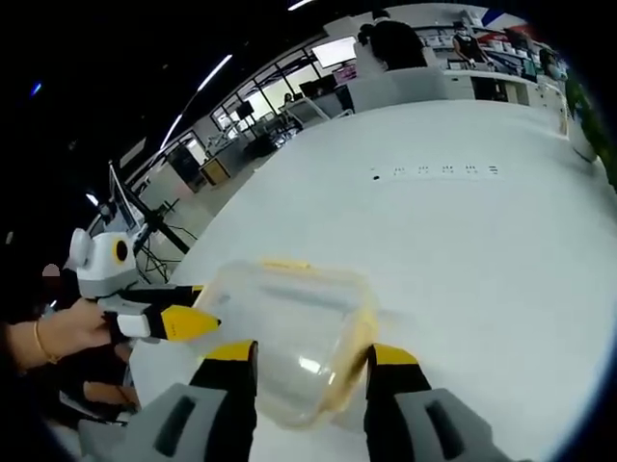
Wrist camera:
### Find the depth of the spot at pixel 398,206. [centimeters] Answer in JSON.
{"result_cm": 25.8}

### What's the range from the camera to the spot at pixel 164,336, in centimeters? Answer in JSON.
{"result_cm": 12.9}

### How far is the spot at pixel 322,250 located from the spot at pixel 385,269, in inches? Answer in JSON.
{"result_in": 3.6}

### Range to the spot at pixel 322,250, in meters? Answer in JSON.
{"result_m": 0.270}

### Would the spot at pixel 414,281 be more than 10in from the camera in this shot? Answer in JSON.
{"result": false}

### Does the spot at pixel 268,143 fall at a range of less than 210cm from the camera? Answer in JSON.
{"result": false}

